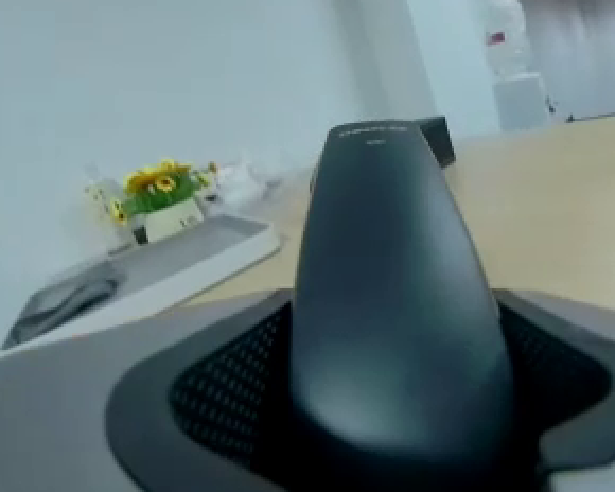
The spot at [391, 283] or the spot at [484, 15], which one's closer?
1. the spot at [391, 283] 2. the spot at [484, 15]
1.
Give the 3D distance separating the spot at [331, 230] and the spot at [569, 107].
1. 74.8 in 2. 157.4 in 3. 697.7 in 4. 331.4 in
2.
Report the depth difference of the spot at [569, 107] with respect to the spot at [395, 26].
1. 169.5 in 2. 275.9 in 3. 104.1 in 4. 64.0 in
4.
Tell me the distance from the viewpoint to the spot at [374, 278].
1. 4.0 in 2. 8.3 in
1.
